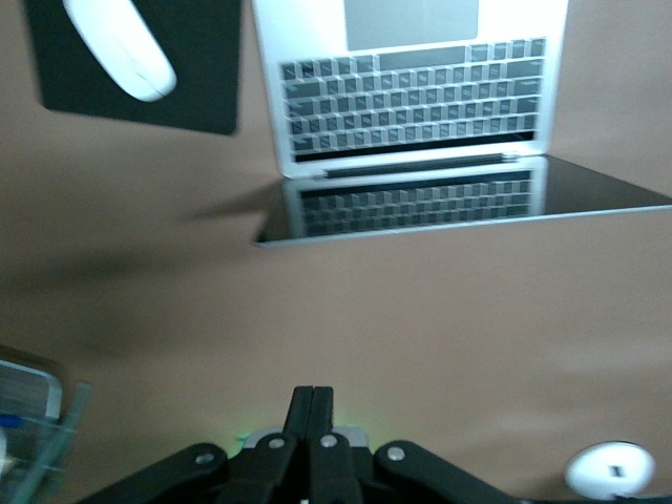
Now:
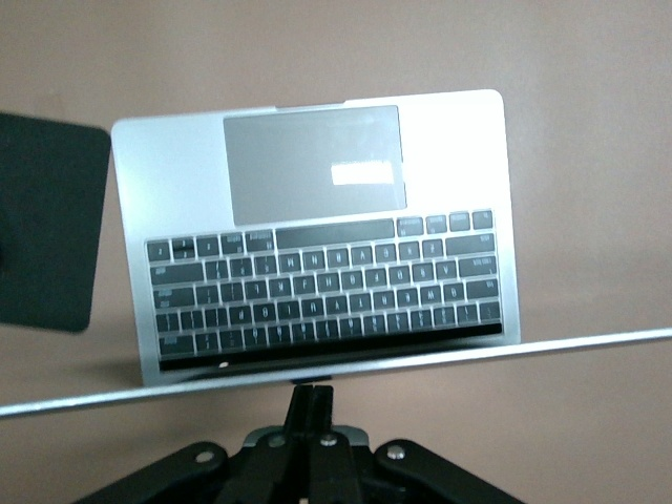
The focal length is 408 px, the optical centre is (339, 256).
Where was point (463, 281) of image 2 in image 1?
[513, 98]
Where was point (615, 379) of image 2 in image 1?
[610, 175]
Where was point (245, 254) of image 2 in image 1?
[352, 75]
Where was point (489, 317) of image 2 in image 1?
[528, 126]
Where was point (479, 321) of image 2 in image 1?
[519, 129]
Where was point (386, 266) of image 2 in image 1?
[458, 85]
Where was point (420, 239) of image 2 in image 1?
[486, 64]
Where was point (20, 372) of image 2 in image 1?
[195, 163]
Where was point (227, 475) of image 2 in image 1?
on the gripper
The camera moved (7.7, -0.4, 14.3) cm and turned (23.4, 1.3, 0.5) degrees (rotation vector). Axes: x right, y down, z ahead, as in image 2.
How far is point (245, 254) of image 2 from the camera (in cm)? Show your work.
Same point in image 1: (352, 75)
Lens distortion: small
With the camera's turn undone = (352, 75) rotated by (-23.4, -1.3, -0.5) degrees = (341, 252)
Disparity in x = 341 - 245 = 96 px
Pixels from centre = 341 - 339 = 2 px
Depth = (focal length * move right - pixels from centre * move ahead) / disparity = (408 * 7.7 - 2 * 14.3) / 96 = (3141.6 - 28.6) / 96 = 3113 / 96 = 32.4 cm
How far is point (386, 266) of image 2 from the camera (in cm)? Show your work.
Same point in image 1: (458, 85)
Lens distortion: small
With the camera's turn undone = (458, 85) rotated by (-23.4, -1.3, -0.5) degrees = (438, 260)
Disparity in x = 438 - 386 = 52 px
Pixels from centre = 438 - 339 = 99 px
Depth = (focal length * move right - pixels from centre * move ahead) / disparity = (408 * 7.7 - 99 * 14.3) / 52 = (3141.6 - 1415.7) / 52 = 1725.9 / 52 = 33.2 cm
